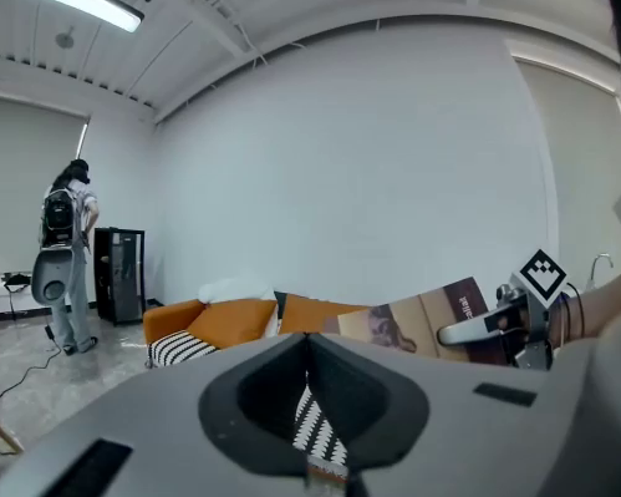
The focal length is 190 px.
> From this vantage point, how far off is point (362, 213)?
about 41.3in
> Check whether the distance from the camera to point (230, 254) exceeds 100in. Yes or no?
no
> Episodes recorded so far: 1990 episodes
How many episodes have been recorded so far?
1990 episodes
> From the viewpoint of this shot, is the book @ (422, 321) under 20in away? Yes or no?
yes
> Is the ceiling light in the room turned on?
Yes, it's on.
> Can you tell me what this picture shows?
It shows a fisheye view of a white-walled room with an orange sofa, a gripper near a book or box with a face on it, and a person with a backpack standing on the left.
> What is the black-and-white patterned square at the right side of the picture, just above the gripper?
It is a square marker with a pixel-like pattern, much like a tracking tag.
